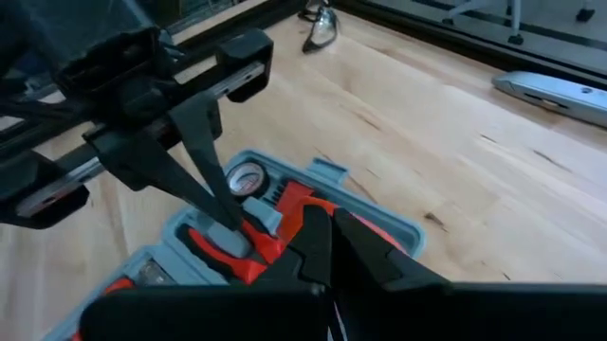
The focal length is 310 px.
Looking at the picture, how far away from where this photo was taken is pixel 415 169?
287mm

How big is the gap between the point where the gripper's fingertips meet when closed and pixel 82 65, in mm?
129

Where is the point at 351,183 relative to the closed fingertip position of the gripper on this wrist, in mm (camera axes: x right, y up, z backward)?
(34, 7, -186)

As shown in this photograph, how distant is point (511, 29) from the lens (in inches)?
65.70

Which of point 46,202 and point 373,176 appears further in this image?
point 373,176

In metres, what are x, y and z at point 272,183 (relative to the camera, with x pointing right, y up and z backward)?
(-0.031, -0.011, -0.298)

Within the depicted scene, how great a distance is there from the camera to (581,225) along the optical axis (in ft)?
0.722

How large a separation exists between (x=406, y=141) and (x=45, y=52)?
282 mm

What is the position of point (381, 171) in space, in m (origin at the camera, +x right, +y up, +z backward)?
(0.074, 0.000, -0.295)

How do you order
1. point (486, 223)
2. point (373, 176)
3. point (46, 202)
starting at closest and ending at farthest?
point (46, 202)
point (486, 223)
point (373, 176)

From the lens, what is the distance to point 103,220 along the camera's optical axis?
34.1 centimetres

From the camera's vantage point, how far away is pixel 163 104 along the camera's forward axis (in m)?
0.180

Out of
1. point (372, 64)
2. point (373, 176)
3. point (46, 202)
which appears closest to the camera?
point (46, 202)

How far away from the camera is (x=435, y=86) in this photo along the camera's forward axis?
0.356m

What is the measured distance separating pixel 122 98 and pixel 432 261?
0.758ft

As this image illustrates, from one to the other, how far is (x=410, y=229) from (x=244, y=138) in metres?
0.227

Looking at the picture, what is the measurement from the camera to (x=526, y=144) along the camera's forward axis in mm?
276

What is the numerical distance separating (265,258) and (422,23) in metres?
0.385

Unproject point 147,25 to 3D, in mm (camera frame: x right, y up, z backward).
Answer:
(-72, 68, -140)

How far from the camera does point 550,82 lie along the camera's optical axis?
295mm

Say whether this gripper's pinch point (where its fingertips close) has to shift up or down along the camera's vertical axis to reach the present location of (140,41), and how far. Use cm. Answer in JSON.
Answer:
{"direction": "up", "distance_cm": 8.1}

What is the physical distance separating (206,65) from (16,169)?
1.371 ft

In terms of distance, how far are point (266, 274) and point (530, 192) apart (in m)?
0.265

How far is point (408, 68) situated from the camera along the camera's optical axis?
1.282ft

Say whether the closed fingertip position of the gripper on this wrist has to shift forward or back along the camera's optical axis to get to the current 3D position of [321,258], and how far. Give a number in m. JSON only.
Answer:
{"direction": "back", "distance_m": 0.041}

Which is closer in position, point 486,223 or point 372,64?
point 486,223

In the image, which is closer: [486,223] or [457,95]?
[486,223]
